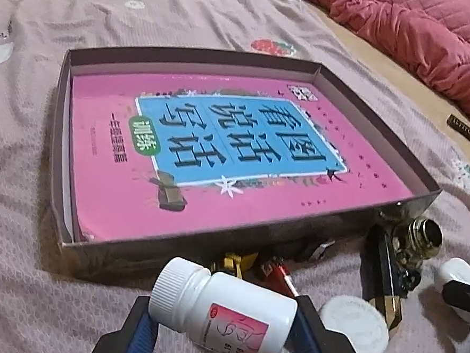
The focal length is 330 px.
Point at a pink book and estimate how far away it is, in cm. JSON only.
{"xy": [222, 144], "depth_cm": 25.5}
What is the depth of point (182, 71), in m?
0.32
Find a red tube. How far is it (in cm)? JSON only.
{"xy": [279, 271], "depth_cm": 19.2}
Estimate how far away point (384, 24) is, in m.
0.67
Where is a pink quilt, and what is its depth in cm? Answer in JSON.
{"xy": [414, 22], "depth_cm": 62.3}
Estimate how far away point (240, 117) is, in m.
0.29
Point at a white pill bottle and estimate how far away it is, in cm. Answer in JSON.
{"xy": [222, 316], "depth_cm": 9.9}
